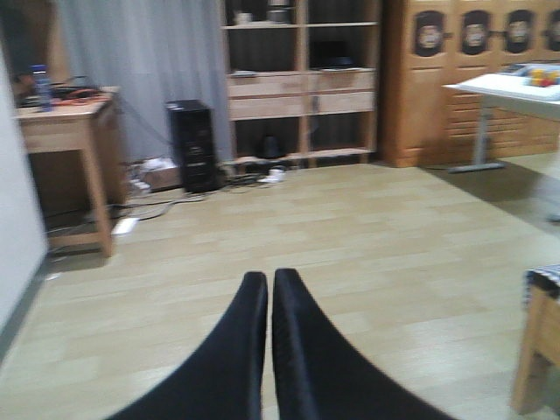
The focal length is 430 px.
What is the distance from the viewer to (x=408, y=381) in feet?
4.432

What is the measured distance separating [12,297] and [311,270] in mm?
1206

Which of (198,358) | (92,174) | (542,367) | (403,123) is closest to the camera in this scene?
(198,358)

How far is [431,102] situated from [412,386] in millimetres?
2558

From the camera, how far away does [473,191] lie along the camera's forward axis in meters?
2.943

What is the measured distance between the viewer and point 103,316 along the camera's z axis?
5.616 ft

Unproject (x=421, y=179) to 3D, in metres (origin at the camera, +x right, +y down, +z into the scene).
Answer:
(1.108, -0.088, 3.206)

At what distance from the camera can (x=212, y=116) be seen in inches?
115.22

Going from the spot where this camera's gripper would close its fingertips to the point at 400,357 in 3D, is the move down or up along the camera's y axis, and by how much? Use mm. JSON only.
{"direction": "down", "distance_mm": 521}

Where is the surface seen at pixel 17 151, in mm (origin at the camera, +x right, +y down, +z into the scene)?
(-1066, -169, 1841)

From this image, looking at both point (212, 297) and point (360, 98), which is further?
point (360, 98)

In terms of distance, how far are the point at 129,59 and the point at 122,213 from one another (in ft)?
4.405

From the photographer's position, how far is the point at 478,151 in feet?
10.992

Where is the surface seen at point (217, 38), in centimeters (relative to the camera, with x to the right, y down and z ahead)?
(-42.5, -122.2, 345.4)

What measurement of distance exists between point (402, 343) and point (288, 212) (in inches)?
50.76

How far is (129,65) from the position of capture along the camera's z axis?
338.3 cm

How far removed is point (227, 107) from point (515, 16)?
2289 mm

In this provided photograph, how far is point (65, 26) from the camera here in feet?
10.559

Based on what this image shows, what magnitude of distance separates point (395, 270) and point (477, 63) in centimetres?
218.8

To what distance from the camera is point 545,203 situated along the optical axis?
106.19 inches

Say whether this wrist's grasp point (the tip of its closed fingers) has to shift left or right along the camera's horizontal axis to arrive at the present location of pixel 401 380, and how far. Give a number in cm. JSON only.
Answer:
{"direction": "right", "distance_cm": 40.3}

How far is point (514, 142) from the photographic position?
3.711 metres

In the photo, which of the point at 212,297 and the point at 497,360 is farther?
the point at 212,297

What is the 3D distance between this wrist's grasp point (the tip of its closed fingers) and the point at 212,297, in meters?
1.760

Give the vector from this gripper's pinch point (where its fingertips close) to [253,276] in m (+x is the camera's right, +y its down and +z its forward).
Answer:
(-0.005, -0.008, -0.011)

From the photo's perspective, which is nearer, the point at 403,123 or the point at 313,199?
the point at 313,199

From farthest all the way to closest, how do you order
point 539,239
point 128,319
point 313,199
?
1. point 313,199
2. point 539,239
3. point 128,319
